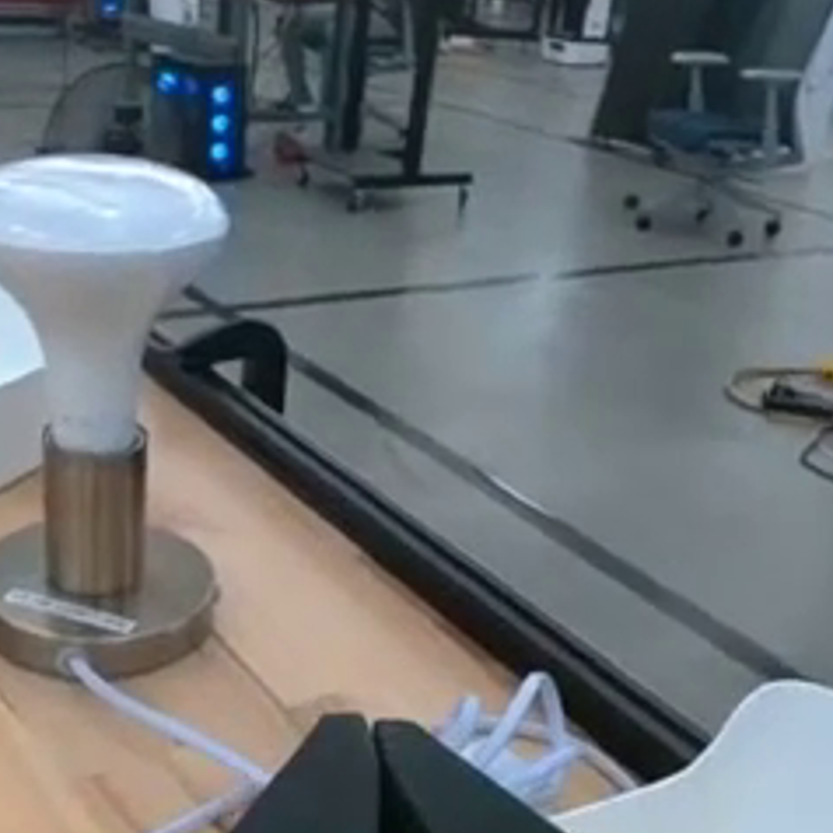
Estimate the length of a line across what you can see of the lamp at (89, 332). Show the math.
Physical size ≈ 17.8 cm
Edge pixels: (89, 155), (89, 659)
Size in the image = 659 - 155 = 504 px
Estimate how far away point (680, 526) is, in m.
2.51
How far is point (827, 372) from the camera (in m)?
3.26
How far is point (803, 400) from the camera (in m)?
3.17
